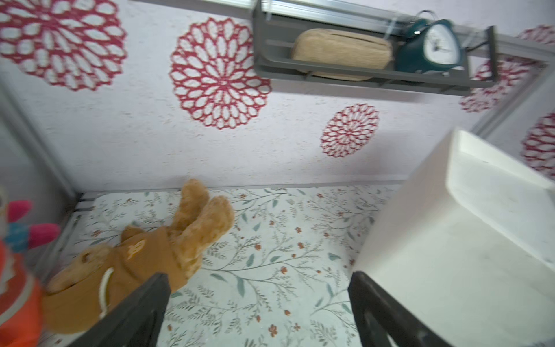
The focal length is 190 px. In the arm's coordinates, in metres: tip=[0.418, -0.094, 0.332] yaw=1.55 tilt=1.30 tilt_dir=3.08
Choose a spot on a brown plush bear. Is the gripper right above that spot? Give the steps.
Brown plush bear: at (144, 256)
Going straight down, the gripper lands: below the picture
Error right in the picture ≈ -0.168 m
Error up in the picture ≈ 0.111 m
Picture right, in the arm's axes = (cos(yaw), sin(yaw)) = (cos(1.55), sin(1.55)) = (0.021, 1.000)
Picture up, in the arm's axes = (-sin(yaw), cos(yaw)) = (-1.000, 0.021)
Move = error right · picture right + error up · picture up = -0.168 · (0.021, 1.000) + 0.111 · (-1.000, 0.021) = (-0.115, -0.166) m
New position = tip + move = (0.418, -0.094) + (-0.115, -0.166) = (0.303, -0.260) m
Length of the move = √((-0.115)² + (-0.166)²) = 0.202 m
Lined up (within 0.02 m)? 0.202 ≥ 0.02, so no
